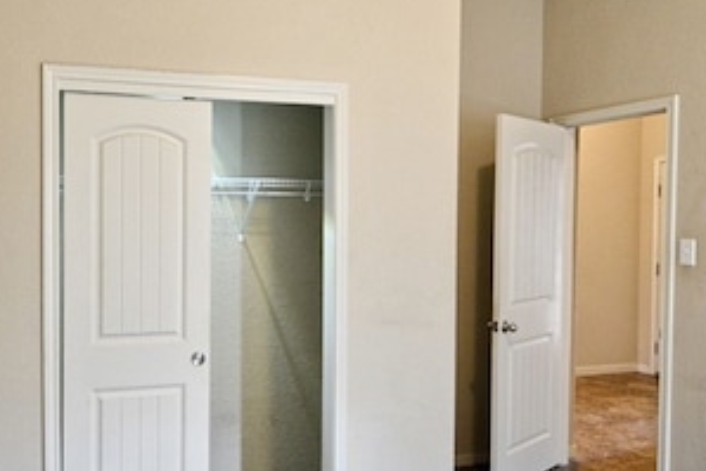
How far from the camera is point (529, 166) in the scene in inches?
157

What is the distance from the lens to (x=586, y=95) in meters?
4.18

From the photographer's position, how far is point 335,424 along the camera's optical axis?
319cm

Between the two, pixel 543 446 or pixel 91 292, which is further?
pixel 543 446

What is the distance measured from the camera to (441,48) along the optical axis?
3.35m

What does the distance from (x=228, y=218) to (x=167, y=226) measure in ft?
2.54

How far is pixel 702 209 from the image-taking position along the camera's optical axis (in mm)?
3534

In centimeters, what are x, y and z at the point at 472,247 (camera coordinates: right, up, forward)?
(71, -7, 441)

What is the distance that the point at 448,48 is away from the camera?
11.0 ft

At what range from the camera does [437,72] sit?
11.0 ft

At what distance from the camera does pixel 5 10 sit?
8.18ft

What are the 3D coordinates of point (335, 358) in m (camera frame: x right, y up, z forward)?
(-0.10, -0.56, 3.18)

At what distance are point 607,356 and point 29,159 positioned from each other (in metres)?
5.95

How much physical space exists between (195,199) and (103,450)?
1.12 meters

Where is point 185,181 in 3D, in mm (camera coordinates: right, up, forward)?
(-720, 233, 2879)

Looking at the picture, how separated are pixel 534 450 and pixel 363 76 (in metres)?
2.41

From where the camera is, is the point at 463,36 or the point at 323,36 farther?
the point at 463,36

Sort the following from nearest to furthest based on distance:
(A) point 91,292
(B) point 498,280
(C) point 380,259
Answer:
1. (A) point 91,292
2. (C) point 380,259
3. (B) point 498,280

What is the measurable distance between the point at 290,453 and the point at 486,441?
1.33 m

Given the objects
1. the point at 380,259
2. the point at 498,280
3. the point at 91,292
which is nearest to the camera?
the point at 91,292

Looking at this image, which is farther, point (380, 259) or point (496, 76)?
point (496, 76)

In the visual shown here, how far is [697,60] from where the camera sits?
3550mm

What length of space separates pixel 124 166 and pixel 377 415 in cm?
162
